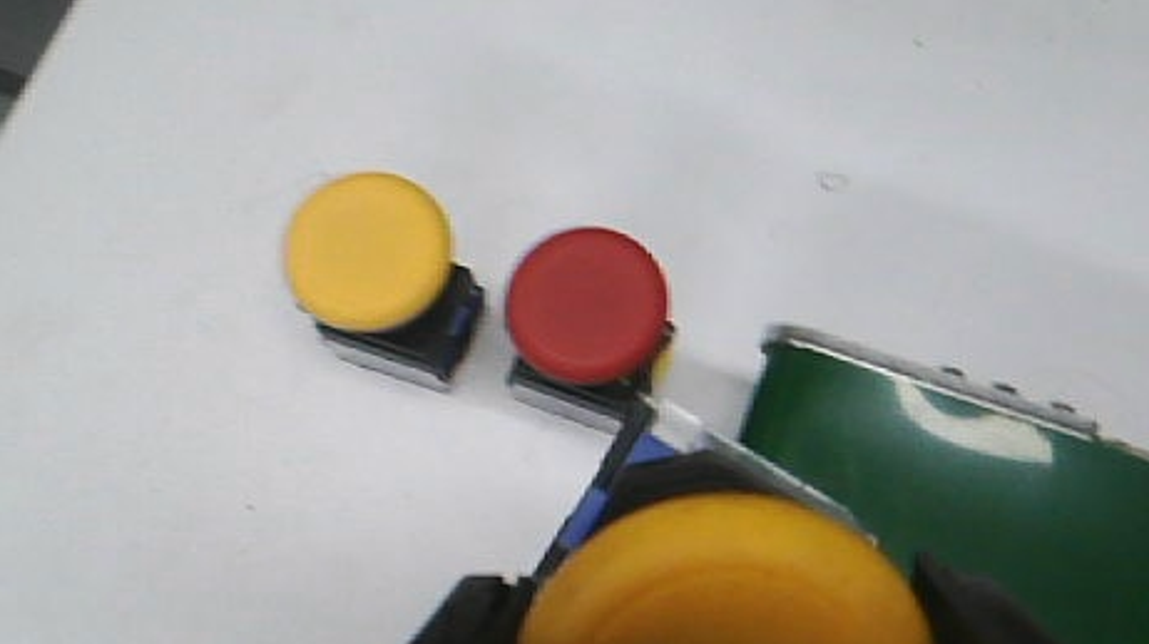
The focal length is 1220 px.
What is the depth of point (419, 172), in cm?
36.2
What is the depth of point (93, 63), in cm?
36.1
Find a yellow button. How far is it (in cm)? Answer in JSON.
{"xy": [369, 257], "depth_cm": 27.7}
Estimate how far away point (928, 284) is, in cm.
36.6
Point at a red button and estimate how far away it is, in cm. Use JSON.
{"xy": [590, 294], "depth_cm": 28.0}
